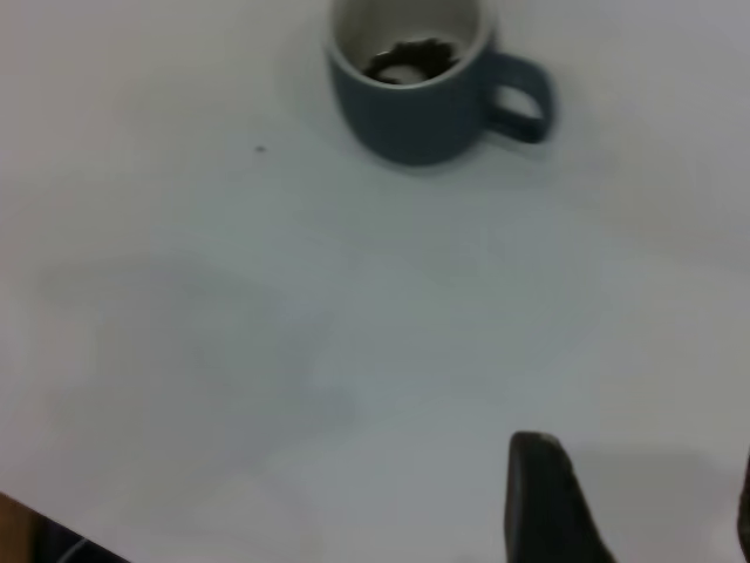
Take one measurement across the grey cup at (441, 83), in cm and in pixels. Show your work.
Actual size ≈ 11.1 cm
Edges: (332, 83), (550, 83)
Size in pixels = 550 − 332 = 218 px
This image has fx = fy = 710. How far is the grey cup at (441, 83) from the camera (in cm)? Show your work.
Depth = focal length × actual size ÷ size in pixels = 710 × 11.1 ÷ 218 = 36.2 cm
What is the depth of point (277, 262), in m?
0.415
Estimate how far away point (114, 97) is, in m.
0.459
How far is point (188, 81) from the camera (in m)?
0.453
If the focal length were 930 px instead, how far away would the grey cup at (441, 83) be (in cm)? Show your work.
Depth = focal length × actual size ÷ size in pixels = 930 × 11.1 ÷ 218 = 47.4 cm
